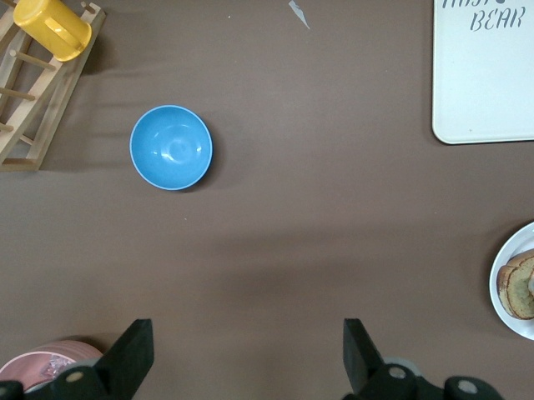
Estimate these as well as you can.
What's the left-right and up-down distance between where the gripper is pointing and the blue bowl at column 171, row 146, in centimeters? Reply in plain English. Shift it 15.8 cm to the left and 12.6 cm up.
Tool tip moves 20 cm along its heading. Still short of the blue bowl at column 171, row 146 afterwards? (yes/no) yes
